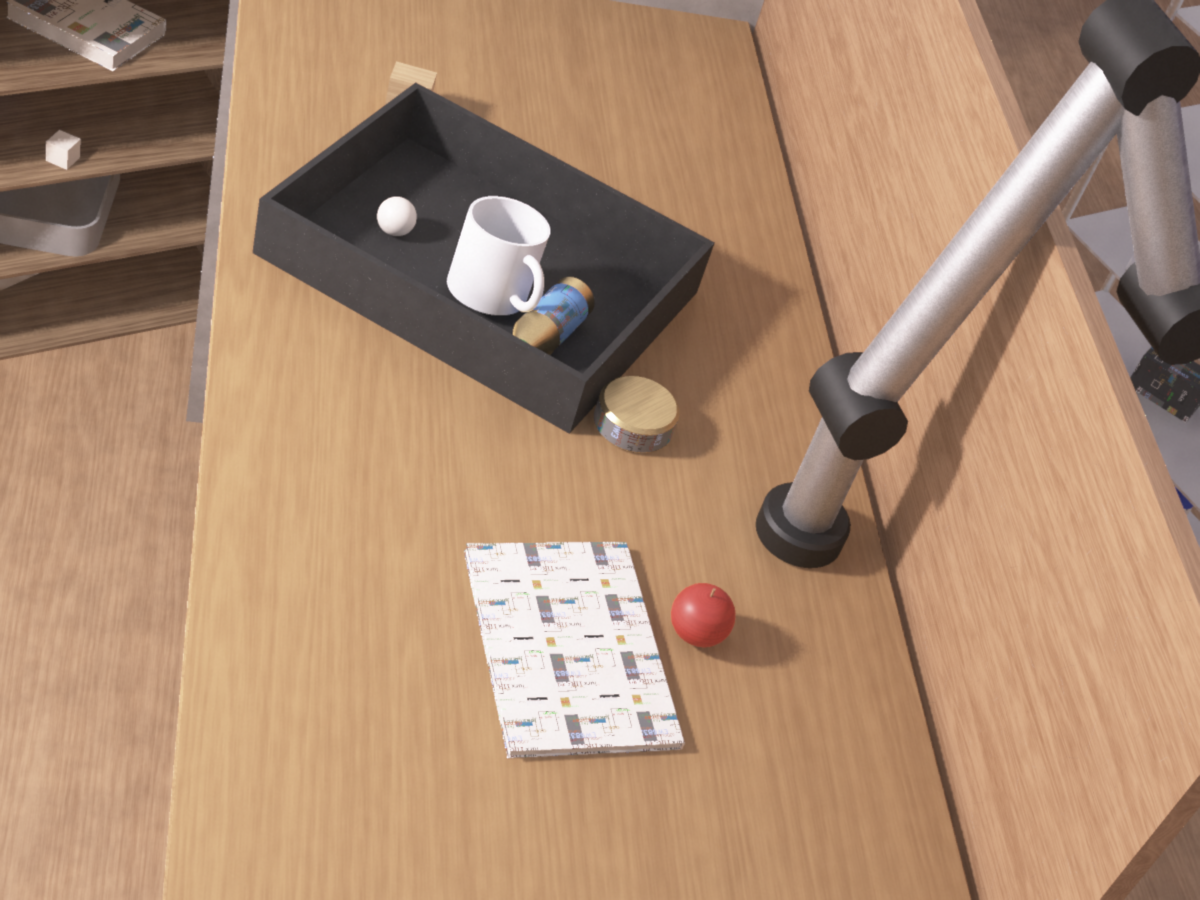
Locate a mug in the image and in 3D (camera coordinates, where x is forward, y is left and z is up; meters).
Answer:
(496, 262), at (1.922, 0.108, 0.195)

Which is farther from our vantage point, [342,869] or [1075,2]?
[1075,2]

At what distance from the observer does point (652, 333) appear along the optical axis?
2.002m

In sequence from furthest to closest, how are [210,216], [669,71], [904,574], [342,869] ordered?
1. [210,216]
2. [669,71]
3. [904,574]
4. [342,869]

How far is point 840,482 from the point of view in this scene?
69.86 inches

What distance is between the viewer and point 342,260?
191.3 centimetres

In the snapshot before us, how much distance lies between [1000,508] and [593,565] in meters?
0.385

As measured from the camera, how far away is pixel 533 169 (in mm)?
2107

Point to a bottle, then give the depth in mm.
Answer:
(556, 315), 1939 mm

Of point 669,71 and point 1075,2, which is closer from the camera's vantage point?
point 669,71

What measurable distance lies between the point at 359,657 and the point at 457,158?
2.422ft

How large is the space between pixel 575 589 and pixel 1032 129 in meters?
2.829

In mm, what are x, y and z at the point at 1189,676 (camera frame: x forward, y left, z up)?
(1325, -423, -163)

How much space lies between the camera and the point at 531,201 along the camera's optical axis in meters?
2.135

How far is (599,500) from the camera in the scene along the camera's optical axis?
1.837 m

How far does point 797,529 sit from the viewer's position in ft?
5.982

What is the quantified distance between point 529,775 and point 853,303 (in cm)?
73.9

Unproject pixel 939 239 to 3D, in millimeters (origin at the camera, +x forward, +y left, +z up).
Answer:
(1847, -340, 211)

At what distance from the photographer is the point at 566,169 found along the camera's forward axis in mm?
2084
